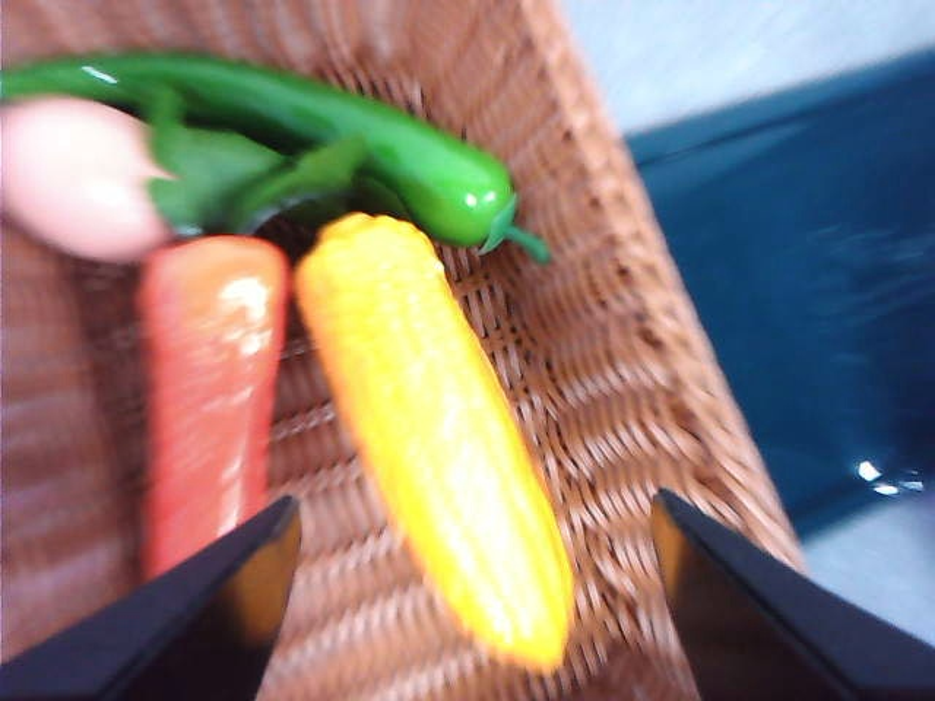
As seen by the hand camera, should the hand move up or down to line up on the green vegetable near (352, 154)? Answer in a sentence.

Camera frame says up.

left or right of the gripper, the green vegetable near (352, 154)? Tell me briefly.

Left, that's it.

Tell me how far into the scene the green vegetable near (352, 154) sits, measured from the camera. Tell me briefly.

Depth: 21 centimeters.

